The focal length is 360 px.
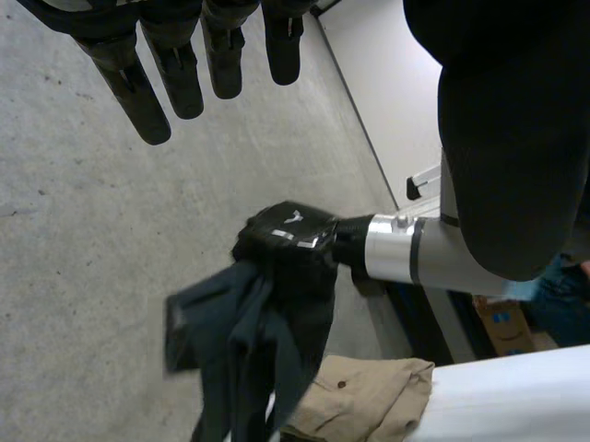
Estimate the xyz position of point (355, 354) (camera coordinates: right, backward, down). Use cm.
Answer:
(23.3, -141.3, 51.0)

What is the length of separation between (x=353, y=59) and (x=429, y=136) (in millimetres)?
776

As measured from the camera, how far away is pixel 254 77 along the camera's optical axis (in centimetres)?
153.6

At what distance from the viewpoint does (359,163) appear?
2.36 meters

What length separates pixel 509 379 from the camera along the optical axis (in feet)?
1.82

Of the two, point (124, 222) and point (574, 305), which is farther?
point (574, 305)

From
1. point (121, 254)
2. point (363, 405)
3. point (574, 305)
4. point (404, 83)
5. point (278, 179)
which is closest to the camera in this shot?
point (363, 405)

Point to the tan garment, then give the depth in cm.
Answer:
(368, 395), 57.7 cm

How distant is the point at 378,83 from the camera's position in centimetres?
247.0

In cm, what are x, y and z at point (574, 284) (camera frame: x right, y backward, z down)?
(82.4, -105.9, 18.0)

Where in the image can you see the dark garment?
[240,341]

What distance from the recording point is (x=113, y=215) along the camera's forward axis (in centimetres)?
76.0

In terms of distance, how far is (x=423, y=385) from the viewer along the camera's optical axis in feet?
1.97

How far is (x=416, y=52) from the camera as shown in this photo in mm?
2294

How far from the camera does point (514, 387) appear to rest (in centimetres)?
53.4

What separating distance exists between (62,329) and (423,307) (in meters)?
1.59

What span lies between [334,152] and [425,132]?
0.75 metres

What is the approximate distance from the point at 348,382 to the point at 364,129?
224.7cm

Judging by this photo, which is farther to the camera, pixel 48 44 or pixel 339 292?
pixel 339 292
